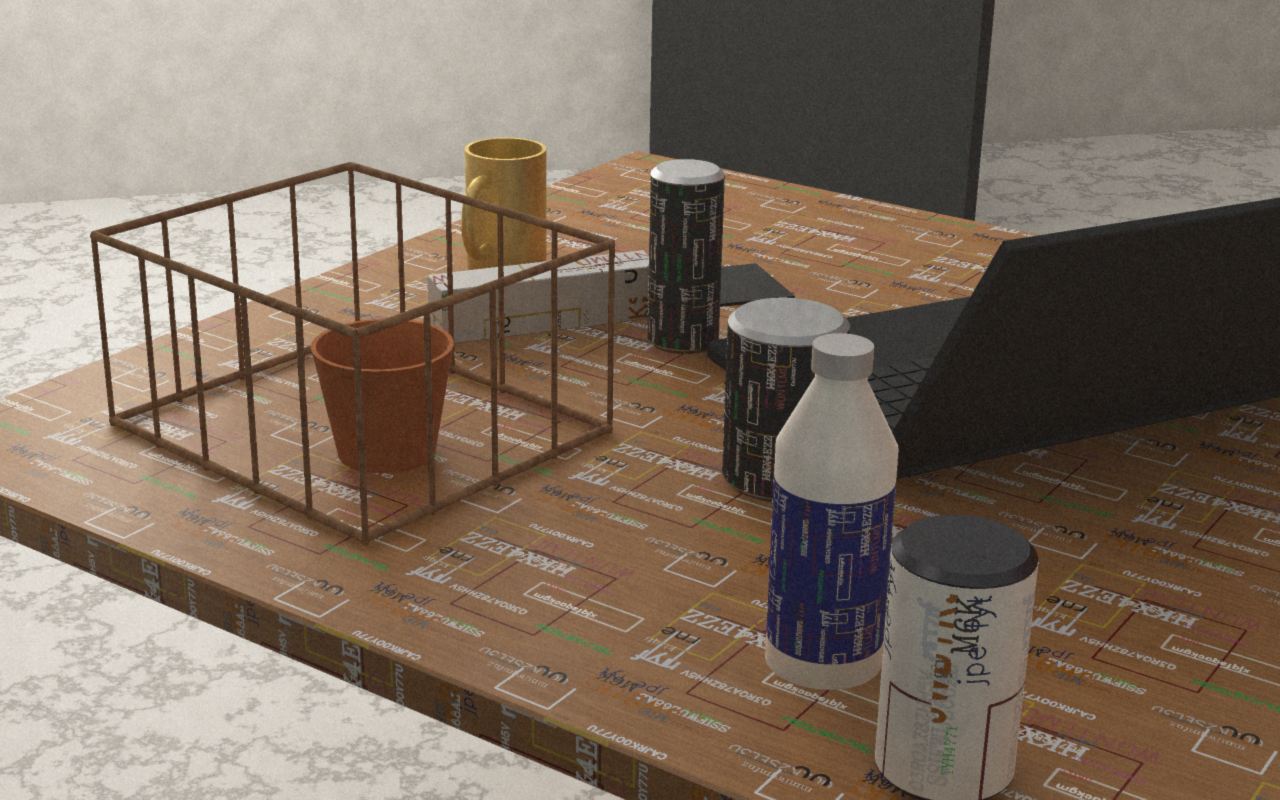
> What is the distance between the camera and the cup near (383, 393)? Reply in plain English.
About 1.16 m.
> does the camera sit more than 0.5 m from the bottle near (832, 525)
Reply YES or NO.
YES
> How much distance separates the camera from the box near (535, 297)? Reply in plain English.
1.41 m.
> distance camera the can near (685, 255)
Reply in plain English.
About 1.35 m.
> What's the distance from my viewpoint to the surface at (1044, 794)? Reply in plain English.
The depth is 0.89 m.
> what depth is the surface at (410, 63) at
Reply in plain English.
It's roughly 3.89 m from the lens.
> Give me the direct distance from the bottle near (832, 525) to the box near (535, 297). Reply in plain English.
That's roughly 0.52 m.
